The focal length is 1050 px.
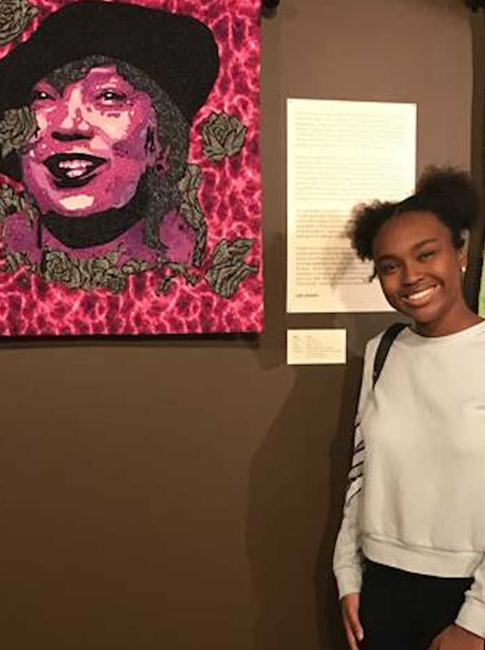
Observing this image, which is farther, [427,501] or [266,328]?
[266,328]

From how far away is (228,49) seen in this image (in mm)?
2050

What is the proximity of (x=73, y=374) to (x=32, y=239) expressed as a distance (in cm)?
27

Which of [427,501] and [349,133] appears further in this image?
[349,133]

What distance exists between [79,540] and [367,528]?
586 mm

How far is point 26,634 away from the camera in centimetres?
205

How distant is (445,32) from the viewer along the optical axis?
2194mm

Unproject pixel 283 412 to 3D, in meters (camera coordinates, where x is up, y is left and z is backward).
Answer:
(-0.18, -0.08, -2.15)

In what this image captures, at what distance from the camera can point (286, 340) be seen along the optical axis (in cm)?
214

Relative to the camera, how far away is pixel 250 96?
6.76 ft

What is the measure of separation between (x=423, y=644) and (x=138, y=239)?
91cm

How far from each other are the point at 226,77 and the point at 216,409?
2.10 feet

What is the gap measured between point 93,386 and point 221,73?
644mm

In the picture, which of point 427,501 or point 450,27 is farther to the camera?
point 450,27

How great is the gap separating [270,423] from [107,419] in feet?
1.09

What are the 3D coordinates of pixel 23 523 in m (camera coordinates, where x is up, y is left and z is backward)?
(-0.38, 0.43, -2.03)

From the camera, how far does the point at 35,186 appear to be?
1974 mm

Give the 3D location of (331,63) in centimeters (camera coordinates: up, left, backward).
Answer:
(51, -18, -213)

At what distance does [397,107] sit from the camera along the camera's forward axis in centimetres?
217

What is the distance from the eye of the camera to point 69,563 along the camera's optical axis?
2.06 meters

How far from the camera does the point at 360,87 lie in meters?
2.15
